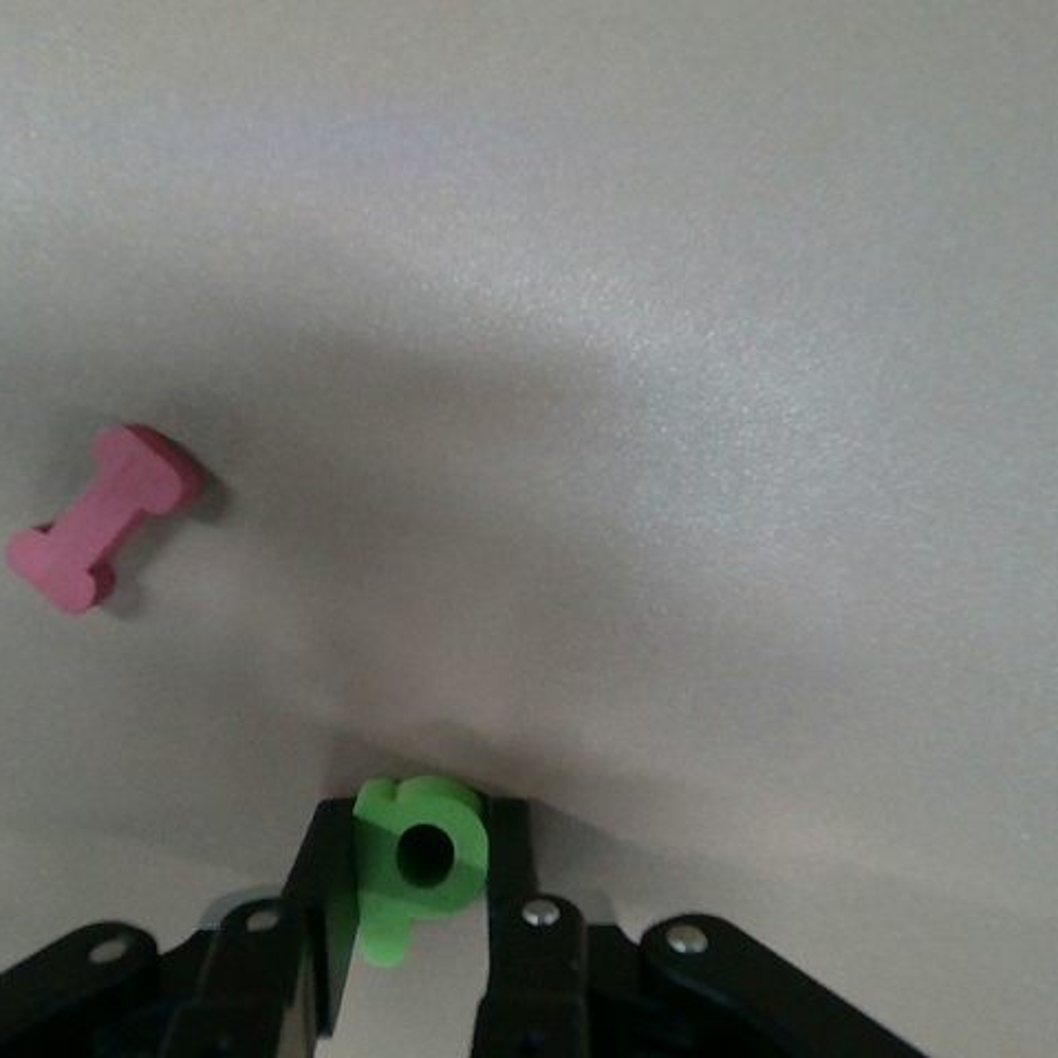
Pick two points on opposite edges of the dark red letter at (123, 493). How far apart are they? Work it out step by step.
Actual span ≈ 3.4 cm
Edges: (38, 590), (171, 440)
Span in the image = √((171 − 38)² + (590 − 440)²) = 200 px
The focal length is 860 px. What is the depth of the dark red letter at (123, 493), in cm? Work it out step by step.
Distance from the camera = focal length × actual span / span in the image = 860 × 3.4 / 200 = 14.6 cm
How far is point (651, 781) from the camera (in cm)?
15.4
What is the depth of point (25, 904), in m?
0.157
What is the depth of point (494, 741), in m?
0.153
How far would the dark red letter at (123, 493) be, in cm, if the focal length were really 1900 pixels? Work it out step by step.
Distance from the camera = focal length × actual span / span in the image = 1900 × 3.4 / 200 = 32.3 cm
